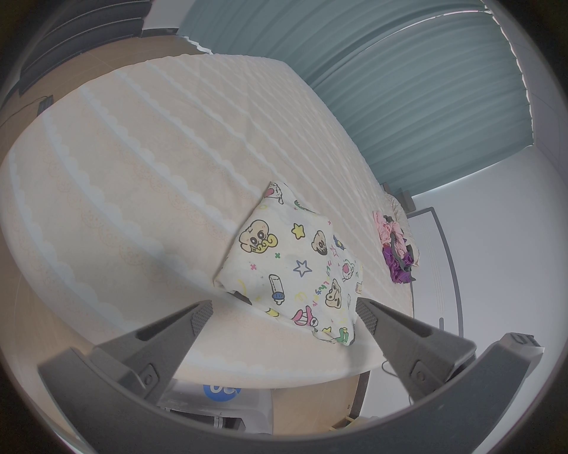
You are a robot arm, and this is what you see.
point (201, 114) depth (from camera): 21cm
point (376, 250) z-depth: 59cm
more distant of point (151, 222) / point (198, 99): point (198, 99)
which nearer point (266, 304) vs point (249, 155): point (266, 304)
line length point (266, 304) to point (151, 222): 16cm
